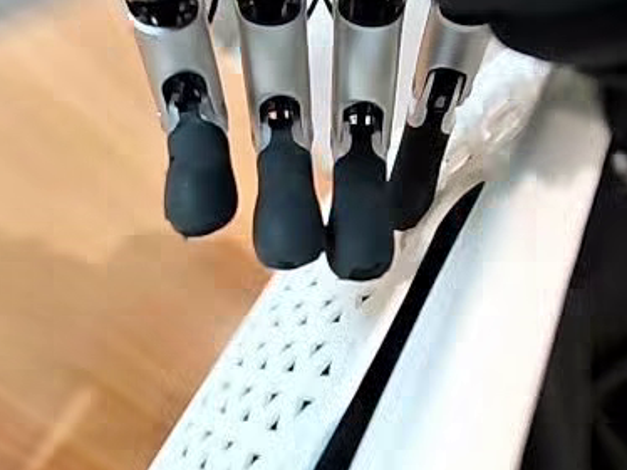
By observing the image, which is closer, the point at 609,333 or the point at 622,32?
the point at 622,32

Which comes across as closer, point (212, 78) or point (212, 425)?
point (212, 78)

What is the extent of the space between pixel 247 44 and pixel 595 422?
12.8cm

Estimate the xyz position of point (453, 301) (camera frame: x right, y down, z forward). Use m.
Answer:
(0.020, 0.009, 0.074)

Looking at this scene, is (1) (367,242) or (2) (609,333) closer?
(1) (367,242)

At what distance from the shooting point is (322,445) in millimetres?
105

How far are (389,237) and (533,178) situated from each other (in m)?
0.028

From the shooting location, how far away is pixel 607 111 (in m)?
0.091

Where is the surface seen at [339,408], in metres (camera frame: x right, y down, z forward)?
(0.006, 0.036, 0.111)

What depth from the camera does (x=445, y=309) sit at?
80 mm

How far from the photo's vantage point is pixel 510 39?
0.069 m

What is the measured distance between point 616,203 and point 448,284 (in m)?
0.094

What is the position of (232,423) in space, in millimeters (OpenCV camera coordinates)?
(-24, 57, 162)

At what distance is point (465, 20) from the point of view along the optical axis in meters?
0.083

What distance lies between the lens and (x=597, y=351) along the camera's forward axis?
0.465 feet

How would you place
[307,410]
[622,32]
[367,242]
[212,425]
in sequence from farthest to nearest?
1. [212,425]
2. [307,410]
3. [367,242]
4. [622,32]

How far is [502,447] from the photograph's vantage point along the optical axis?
0.072 meters

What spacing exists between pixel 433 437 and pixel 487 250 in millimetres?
28

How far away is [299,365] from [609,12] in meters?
0.112

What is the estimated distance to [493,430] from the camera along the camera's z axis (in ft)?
0.237

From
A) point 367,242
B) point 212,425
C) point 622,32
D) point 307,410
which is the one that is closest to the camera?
point 622,32

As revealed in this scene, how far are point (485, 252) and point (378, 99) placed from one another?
5.1 cm

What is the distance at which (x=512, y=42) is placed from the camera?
0.069 metres
